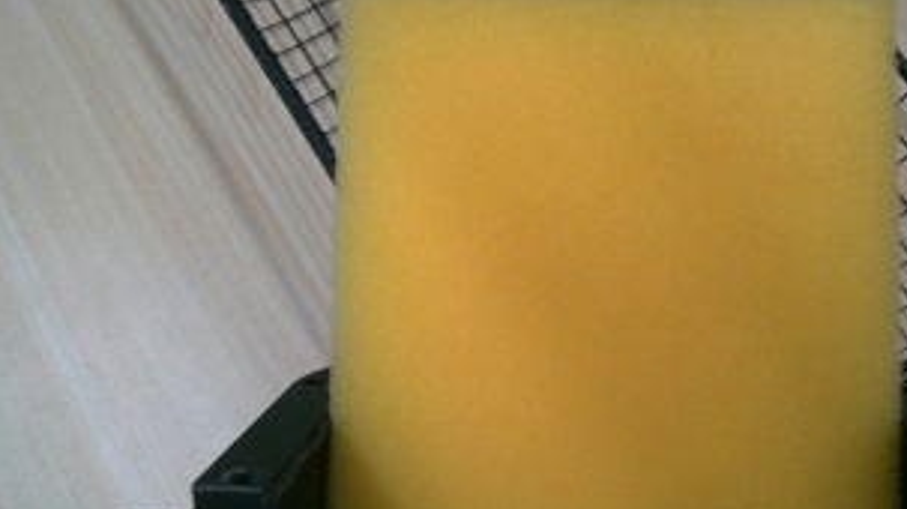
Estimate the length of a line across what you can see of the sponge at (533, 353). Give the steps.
Actual size ~ 6.4 cm
Edges: (336, 353), (896, 353)
Size in the image = 896 - 336 = 560 px
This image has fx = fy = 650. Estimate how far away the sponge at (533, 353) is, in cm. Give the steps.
Depth = focal length * actual size / size in the image = 650 * 6.4 / 560 = 7.4 cm
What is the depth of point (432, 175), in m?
0.070
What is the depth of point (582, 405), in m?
0.069
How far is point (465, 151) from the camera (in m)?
0.069
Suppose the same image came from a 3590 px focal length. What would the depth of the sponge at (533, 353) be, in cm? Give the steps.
Depth = focal length * actual size / size in the image = 3590 * 6.4 / 560 = 41.0 cm
